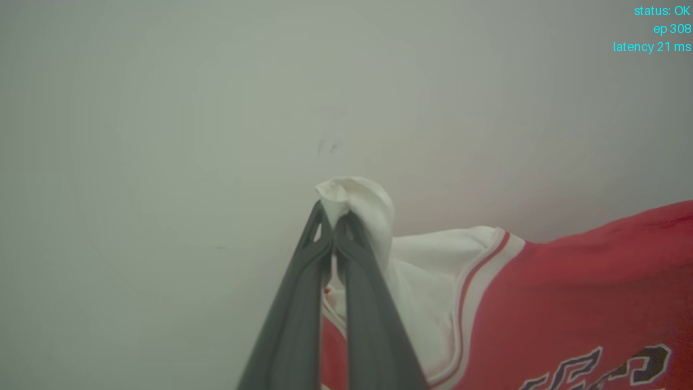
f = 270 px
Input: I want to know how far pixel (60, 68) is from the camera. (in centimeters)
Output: It's 20.9 cm away.
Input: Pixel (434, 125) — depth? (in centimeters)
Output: Approximately 24.9 cm.
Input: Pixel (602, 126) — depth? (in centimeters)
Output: Roughly 26.5 cm.
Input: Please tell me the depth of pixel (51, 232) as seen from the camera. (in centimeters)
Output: I'd say 24.9 cm.
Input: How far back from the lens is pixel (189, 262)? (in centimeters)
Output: Approximately 27.0 cm.
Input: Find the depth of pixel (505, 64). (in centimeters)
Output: The camera is 23.9 cm from pixel (505, 64).
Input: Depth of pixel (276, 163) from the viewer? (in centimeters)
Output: 24.6 cm, roughly.
